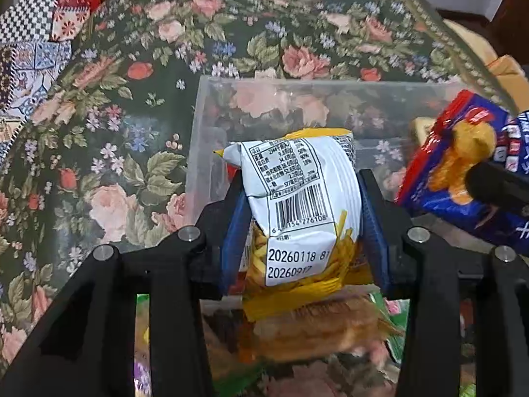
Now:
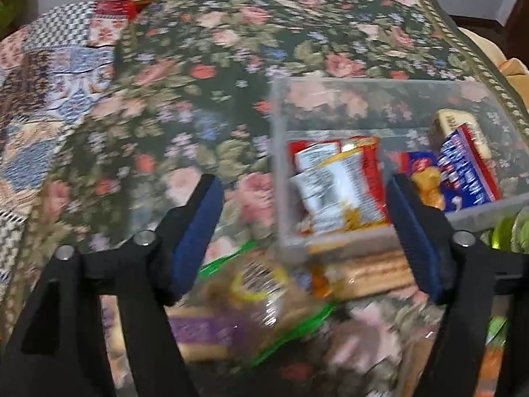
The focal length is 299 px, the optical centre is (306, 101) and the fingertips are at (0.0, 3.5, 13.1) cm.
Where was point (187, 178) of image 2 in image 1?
[111, 197]
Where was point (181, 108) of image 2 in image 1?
[110, 114]
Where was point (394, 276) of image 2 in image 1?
[339, 338]
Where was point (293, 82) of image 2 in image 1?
[239, 83]
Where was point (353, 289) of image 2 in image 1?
[289, 350]
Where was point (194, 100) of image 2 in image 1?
[125, 105]
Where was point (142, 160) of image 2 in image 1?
[67, 175]
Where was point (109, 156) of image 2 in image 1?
[38, 168]
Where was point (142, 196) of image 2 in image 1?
[64, 216]
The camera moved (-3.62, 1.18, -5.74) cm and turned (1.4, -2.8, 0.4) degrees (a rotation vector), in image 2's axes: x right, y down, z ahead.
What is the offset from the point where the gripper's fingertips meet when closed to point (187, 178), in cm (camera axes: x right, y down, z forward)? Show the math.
Same point in image 1: (111, 197)
Lens distortion: too large to triangulate
Depth by eye ≈ 26.2 cm
Right of the camera ≈ -11.4 cm
Down from the camera ≈ 7.3 cm
From the fingertips = (right, down, depth) - fingertips = (-11.4, 7.3, 26.2) - (0.0, 3.5, 13.1) = (-11.4, 3.8, 13.1) cm
Between the fingers? no
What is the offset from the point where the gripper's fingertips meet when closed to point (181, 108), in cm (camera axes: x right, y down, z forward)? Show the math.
Same point in image 1: (110, 114)
Lens distortion: too large to triangulate
Depth by eye ≈ 30.2 cm
Right of the camera ≈ -13.4 cm
Down from the camera ≈ 0.8 cm
From the fingertips = (right, down, depth) - fingertips = (-13.4, 0.8, 30.2) - (0.0, 3.5, 13.1) = (-13.4, -2.7, 17.1) cm
Between the fingers? no
